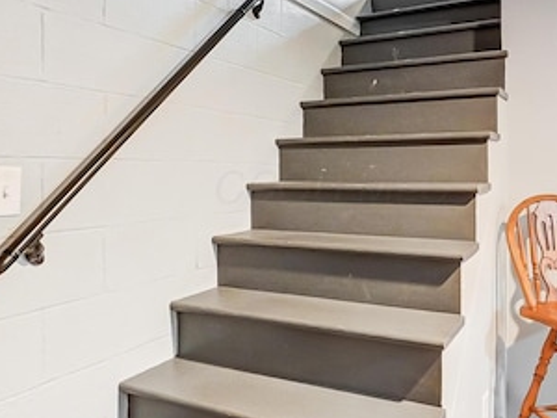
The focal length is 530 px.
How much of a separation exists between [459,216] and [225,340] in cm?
88

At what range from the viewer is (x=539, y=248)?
2008 millimetres

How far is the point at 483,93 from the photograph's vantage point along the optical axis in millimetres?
2041

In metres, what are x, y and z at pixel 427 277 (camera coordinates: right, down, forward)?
(0.47, 0.21, 1.61)

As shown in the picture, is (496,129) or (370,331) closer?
(370,331)

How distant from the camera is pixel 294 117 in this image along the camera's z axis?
244 cm

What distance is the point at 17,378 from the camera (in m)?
1.39

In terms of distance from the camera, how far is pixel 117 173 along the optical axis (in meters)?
1.62

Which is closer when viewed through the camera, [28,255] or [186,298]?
[28,255]

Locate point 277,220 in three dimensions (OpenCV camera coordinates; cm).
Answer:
(1, 4, 215)

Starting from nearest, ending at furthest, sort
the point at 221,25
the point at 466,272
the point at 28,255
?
the point at 28,255
the point at 466,272
the point at 221,25

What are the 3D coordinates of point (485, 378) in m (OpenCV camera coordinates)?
(0.75, 0.60, 1.86)

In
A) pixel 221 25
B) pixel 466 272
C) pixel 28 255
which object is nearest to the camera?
pixel 28 255

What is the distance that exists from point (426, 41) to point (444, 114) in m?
0.60

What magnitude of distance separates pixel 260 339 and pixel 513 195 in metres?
1.26

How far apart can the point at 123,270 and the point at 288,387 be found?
1.98 feet

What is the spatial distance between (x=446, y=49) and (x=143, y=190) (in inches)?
64.4

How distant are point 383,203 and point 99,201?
94 cm

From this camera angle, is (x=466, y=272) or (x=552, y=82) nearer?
(x=466, y=272)

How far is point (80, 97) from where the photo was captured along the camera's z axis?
1.50 metres

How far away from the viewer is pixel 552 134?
6.92 ft

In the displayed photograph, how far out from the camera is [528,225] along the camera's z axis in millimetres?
2020

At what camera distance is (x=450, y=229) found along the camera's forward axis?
1.76 meters
